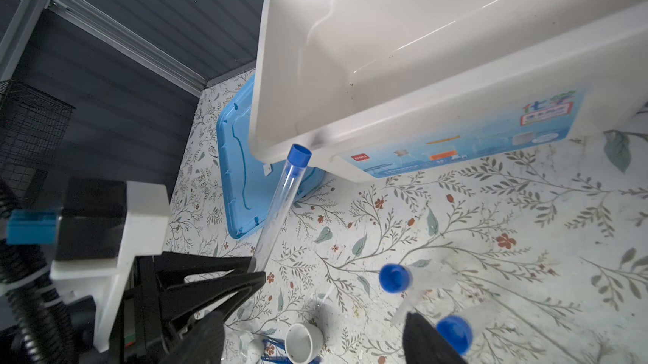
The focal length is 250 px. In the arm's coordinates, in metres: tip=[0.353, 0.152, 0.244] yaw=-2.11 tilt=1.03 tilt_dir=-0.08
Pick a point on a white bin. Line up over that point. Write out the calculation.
White bin: pixel (424, 64)
Spot straight below the gripper: (441, 308)
Gap right in the picture: about 0.036 m, after correcting for the viewing angle (in raw pixels, the point is left of the landing spot)
Gap up in the picture: about 0.285 m
Picture right, in the arm's axes = (cos(yaw), sin(yaw)) = (cos(-2.11), sin(-2.11)) = (-0.513, -0.858)
Picture up, in the arm's axes = (-sin(yaw), cos(yaw)) = (0.858, -0.513)
Move = gap right * picture right + gap up * picture up = 0.036 * (-0.513, -0.858) + 0.285 * (0.858, -0.513) = (0.226, -0.177) m
Goal = tip + move = (0.353, 0.152) + (0.226, -0.177) = (0.579, -0.025) m
Length of the move = sqrt(0.226^2 + (-0.177)^2) = 0.287 m
Lined up to begin with (within 0.02 m)? 0.287 >= 0.02, so no
